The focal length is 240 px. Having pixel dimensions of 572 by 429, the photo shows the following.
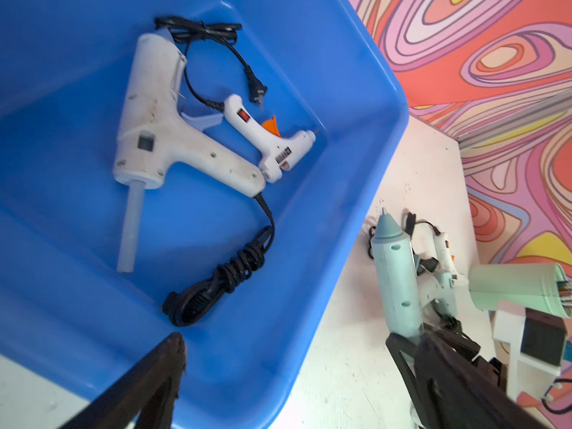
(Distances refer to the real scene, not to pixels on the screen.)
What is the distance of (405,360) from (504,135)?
0.733m

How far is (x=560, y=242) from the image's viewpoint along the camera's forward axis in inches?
21.37

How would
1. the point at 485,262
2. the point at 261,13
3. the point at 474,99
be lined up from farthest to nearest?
the point at 485,262
the point at 474,99
the point at 261,13

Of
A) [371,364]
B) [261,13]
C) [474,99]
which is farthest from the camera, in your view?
[474,99]

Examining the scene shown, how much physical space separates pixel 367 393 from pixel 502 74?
66.6 centimetres

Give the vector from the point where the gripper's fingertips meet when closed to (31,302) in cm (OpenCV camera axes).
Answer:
(-11.9, -1.2, 1.9)

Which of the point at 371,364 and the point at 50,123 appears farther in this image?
the point at 371,364

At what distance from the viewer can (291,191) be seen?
0.342 meters

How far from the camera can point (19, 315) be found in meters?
0.105

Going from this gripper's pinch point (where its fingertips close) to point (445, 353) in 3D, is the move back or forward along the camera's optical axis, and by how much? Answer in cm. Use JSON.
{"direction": "back", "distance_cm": 1.8}

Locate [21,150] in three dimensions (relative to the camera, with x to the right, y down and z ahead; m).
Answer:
(-0.215, -0.049, 0.208)

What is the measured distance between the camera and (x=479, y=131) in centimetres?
69.0

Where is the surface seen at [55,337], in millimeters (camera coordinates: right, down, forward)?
(-97, 49, 109)

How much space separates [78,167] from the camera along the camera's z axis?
0.734 feet

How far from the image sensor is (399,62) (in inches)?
18.72

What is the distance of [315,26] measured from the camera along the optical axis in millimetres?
306

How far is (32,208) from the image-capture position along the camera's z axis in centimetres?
20.4

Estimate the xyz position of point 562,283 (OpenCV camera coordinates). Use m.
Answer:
(0.554, 0.130, 0.449)

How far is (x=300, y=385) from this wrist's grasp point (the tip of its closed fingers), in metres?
0.252

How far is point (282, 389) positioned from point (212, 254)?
0.491 feet

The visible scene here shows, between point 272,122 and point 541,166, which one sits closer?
point 272,122

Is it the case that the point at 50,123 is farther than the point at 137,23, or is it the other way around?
the point at 137,23

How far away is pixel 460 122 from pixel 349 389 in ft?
2.345

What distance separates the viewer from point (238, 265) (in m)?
0.247

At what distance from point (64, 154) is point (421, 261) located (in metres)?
0.548

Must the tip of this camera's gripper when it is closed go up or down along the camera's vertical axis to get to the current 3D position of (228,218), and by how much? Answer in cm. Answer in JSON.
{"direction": "up", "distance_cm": 4.5}

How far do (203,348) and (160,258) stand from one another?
0.294ft
